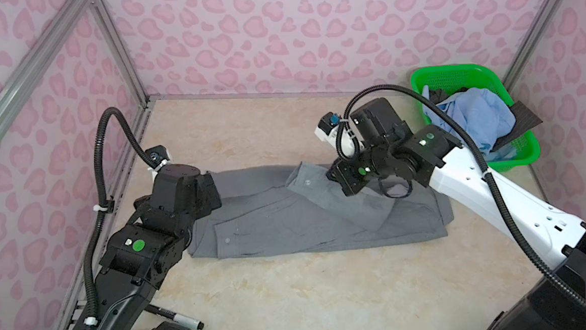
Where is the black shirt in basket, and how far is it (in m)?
(525, 120), 1.009 m
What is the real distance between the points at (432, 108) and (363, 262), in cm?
45.9
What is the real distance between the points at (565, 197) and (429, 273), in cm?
44.3
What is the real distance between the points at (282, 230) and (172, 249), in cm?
44.9
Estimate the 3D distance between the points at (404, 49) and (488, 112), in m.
0.308
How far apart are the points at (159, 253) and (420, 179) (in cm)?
37.5
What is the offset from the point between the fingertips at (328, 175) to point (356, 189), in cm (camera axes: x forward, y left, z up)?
-9.9, -4.4, -1.3
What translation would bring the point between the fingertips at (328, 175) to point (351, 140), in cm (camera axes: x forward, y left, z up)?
-9.6, -3.6, 7.5
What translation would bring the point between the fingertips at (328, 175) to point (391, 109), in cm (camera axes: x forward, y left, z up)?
-17.4, -8.9, 12.8
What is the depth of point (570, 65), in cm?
97.5
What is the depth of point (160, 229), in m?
0.537
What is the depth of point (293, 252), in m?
0.895
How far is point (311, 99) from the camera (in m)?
1.222
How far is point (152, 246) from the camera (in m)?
0.488
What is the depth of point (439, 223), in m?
0.920
